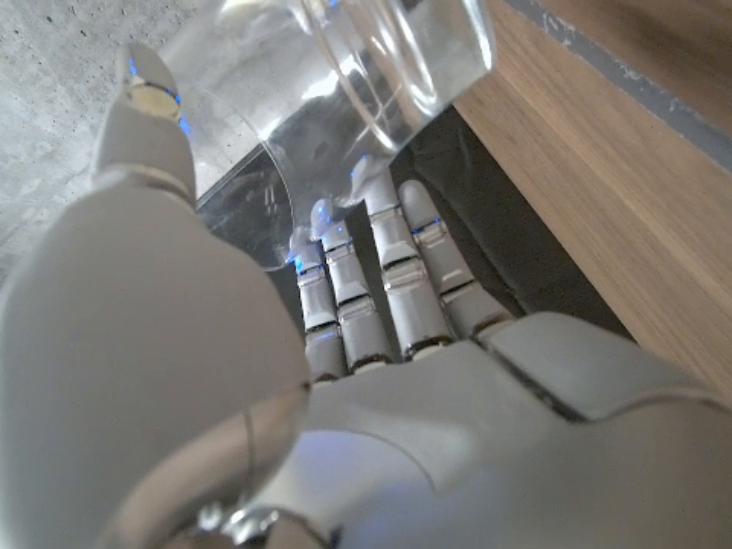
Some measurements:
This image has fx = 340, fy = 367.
> Would you say the surface at (627, 86) lies more than 0.1 meters from where the camera is?
A. No B. Yes
B
> Which has the lower depth value, the surface at (719, 90) or the surface at (613, 115)?
A. the surface at (613, 115) B. the surface at (719, 90)
B
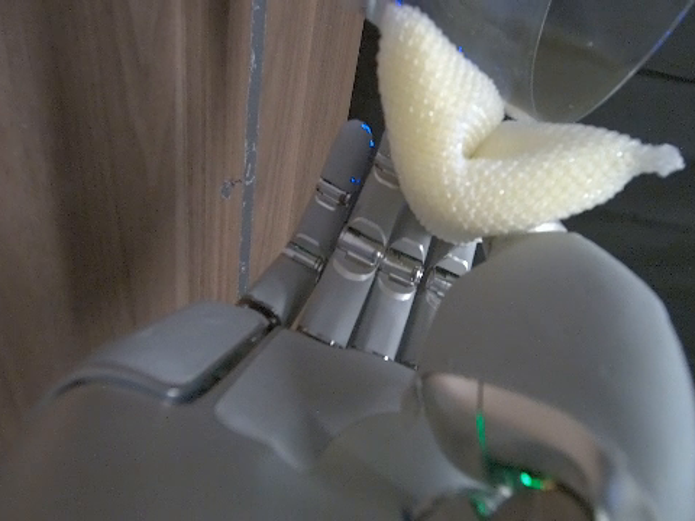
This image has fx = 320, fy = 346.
> Would you say the surface at (119, 94) lies more than 0.4 meters from where the camera is?
A. Yes B. No
B
> Which has the lower depth value, the surface at (535, 232) or the surface at (109, 45)?
A. the surface at (535, 232) B. the surface at (109, 45)
A
